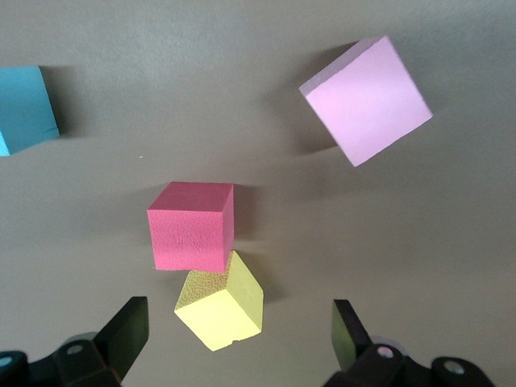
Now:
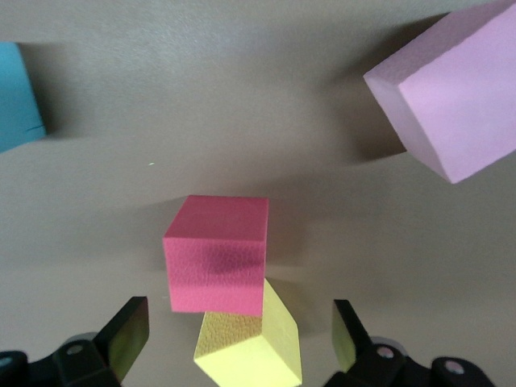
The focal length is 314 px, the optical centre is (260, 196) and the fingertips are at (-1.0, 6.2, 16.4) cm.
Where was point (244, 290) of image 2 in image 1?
[209, 251]
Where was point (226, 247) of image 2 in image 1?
[194, 216]
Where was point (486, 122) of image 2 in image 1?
[372, 121]
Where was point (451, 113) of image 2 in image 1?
[346, 115]
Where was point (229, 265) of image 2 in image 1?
[197, 231]
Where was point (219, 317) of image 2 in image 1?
[196, 280]
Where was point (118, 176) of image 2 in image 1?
[115, 167]
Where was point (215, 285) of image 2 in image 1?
[187, 248]
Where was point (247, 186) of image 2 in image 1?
[216, 174]
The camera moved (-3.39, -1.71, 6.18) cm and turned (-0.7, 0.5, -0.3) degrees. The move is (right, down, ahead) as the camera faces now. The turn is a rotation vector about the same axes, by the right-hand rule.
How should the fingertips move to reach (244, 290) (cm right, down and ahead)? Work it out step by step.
In image 1: (209, 251)
Lens distortion: small
Without the rotation = (209, 251) rotated by (0.7, -0.5, 0.3) degrees = (206, 247)
Disparity in y = 247 - 290 = -43 px
Pixels from centre = 247 - 196 = 51 px
Depth = (focal length * move down - pixels from centre * move ahead) / disparity = (314 * (-1.71) - 51 * 6.18) / (-43) = (-536.94 - 315.18) / (-43) = -852.12 / (-43) = 19.8 cm
Right of the camera = (x - centre x) * depth / focal length = (244 - 260) * 19.8 / 314 = -1.0 cm
Down from the camera = (y - centre y) * depth / focal length = (290 - 196) * 19.8 / 314 = 5.9 cm
From the fingertips = (right, down, depth) - fingertips = (-1.0, 5.9, 19.8) - (-1.0, 6.2, 16.4) = (0.0, -0.3, 3.4) cm
Between the fingers? no
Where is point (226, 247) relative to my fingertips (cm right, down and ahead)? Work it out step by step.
In image 1: (194, 216)
Lens distortion: small
Without the rotation = (194, 216) rotated by (0.7, -0.5, 0.3) degrees = (191, 212)
Disparity in x = 191 - 226 = -35 px
Pixels from centre = 191 - 260 = -69 px
Depth = (focal length * move right - pixels from centre * move ahead) / disparity = (314 * (-3.39) - (-69) * 6.18) / (-35) = (-1064.46 - (-426.42)) / (-35) = -638.04 / (-35) = 18.2 cm
Right of the camera = (x - centre x) * depth / focal length = (226 - 260) * 18.2 / 314 = -2.0 cm
Down from the camera = (y - centre y) * depth / focal length = (247 - 196) * 18.2 / 314 = 3.0 cm
From the fingertips = (right, down, depth) - fingertips = (-2.0, 3.0, 18.2) - (-1.0, 6.2, 16.4) = (-1.0, -3.2, 1.8) cm
Between the fingers? no
